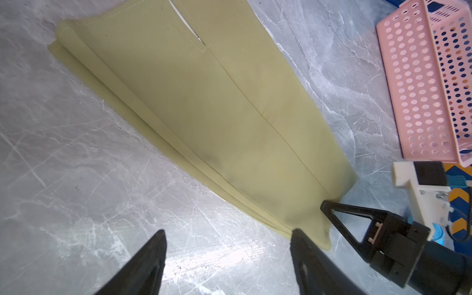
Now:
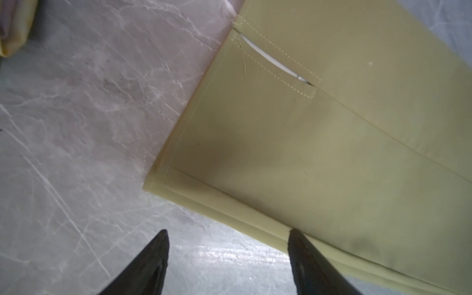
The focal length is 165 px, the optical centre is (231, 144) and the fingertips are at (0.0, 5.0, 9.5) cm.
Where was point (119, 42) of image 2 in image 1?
out of view
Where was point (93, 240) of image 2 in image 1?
[27, 151]
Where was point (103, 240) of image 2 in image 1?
[38, 151]
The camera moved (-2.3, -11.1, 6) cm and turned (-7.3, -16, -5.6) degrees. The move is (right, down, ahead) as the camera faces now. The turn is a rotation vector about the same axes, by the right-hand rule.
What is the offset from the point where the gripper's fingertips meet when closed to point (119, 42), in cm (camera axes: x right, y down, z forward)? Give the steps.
Match in image 1: out of view, so can't triangulate
Depth by eye ≈ 13.9 cm
Right of the camera ≈ -9.4 cm
Down from the camera ≈ -8.1 cm
From the fingertips = (right, down, depth) − fingertips = (-9.4, -8.1, 13.9) − (0.0, 5.0, 9.5) = (-9.4, -13.1, 4.4) cm
Would the fingertips close on that exact spot? no
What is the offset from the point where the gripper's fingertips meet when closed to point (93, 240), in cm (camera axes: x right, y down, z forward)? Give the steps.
Match in image 1: (27, 151)
Lens distortion: small
With the camera's turn undone = (27, 151) rotated by (7.3, 16, 5.6) degrees = (115, 117)
Shift in y = 117 − 240 = -123 px
Pixels from centre = 117 − 144 = -27 px
Depth = (focal length × move down − pixels from centre × move ahead) / shift = (165 × (-11.1) − (-27) × 6) / (-123) = (-1831.5 − (-162)) / (-123) = -1669.5 / (-123) = 13.6 cm
Right of the camera ≈ -11.3 cm
Down from the camera ≈ 7.4 cm
From the fingertips = (right, down, depth) − fingertips = (-11.3, 7.4, 13.6) − (0.0, 5.0, 9.5) = (-11.3, 2.4, 4.1) cm
Would the fingertips close on that exact spot? no
